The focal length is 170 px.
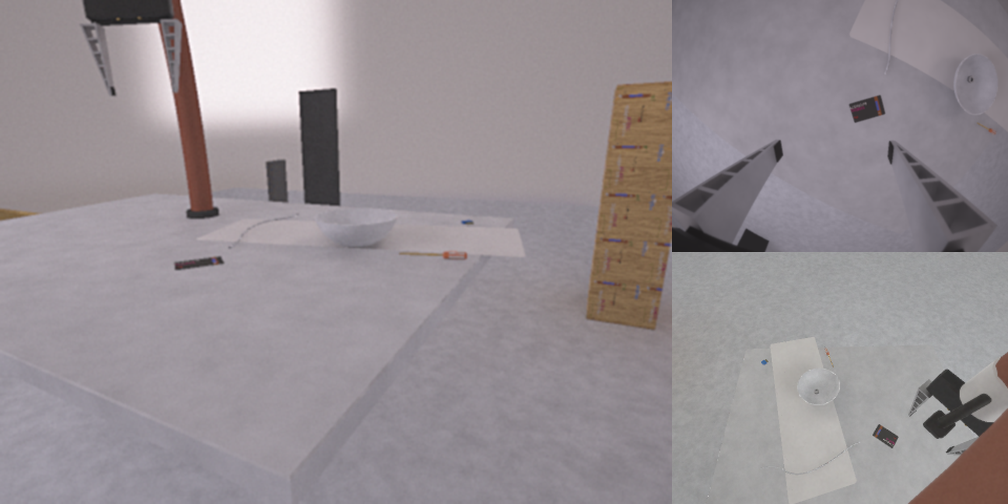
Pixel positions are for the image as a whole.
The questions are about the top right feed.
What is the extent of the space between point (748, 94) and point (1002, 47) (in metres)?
0.824

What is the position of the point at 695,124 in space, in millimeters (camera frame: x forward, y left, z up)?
(1232, 1352, 18)

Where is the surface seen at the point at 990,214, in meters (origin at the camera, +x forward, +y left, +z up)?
(1.515, -2.050, -1.227)

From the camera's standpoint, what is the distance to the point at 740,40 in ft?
1.288

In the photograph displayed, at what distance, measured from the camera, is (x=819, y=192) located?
0.541m

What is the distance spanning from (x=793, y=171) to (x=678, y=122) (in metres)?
1.690

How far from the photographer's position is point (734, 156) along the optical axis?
1.310 m

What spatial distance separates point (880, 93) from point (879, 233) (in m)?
1.690

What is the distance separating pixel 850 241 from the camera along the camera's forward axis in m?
1.612

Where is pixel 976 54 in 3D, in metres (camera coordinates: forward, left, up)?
(0.326, -0.354, 0.188)

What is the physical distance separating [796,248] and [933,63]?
227.3cm

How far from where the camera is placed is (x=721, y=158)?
4.361ft

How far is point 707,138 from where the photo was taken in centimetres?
127.0

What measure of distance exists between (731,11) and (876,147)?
1.937 feet

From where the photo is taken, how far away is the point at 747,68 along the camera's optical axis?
1.374 feet

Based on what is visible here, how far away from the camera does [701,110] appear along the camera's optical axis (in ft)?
1.527

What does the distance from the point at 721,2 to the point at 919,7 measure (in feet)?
1.901

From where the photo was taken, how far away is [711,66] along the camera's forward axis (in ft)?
1.368
